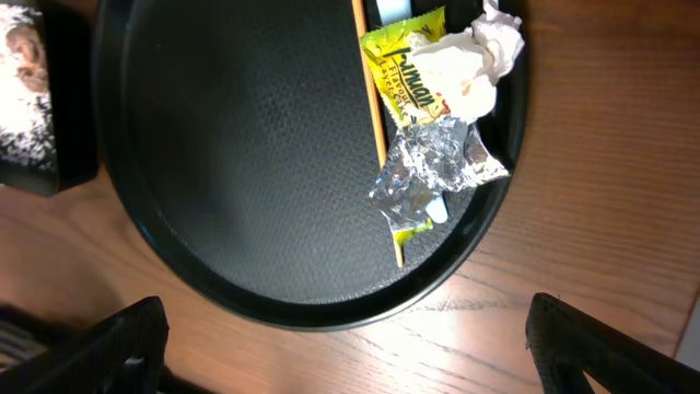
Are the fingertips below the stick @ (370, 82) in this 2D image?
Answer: Yes.
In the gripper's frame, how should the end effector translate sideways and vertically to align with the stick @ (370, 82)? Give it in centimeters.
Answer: Move the gripper 1.5 cm right and 3.9 cm up.
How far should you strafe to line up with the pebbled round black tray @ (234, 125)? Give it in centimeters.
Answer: Roughly 9.7 cm left.
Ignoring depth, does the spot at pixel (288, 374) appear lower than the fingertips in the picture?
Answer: Yes.
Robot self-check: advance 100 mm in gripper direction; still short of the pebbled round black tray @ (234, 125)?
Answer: Yes
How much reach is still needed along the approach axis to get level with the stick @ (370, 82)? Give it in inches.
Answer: It's 7.5 in.
